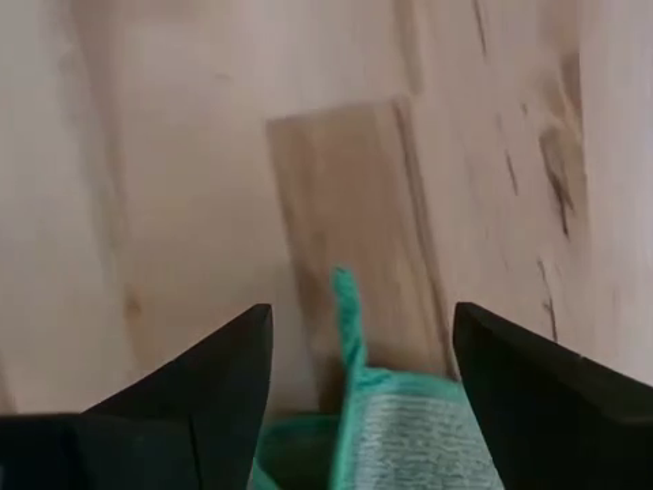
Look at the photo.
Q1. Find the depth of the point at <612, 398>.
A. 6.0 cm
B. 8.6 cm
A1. A

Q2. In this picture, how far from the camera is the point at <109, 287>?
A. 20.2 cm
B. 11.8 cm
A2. B

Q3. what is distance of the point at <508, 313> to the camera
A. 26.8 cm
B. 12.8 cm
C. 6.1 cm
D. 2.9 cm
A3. B

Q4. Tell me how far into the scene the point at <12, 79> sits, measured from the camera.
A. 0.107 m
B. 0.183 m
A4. A

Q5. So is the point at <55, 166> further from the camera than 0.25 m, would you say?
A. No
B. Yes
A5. A

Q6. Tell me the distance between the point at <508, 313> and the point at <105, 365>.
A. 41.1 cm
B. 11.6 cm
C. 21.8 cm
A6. B

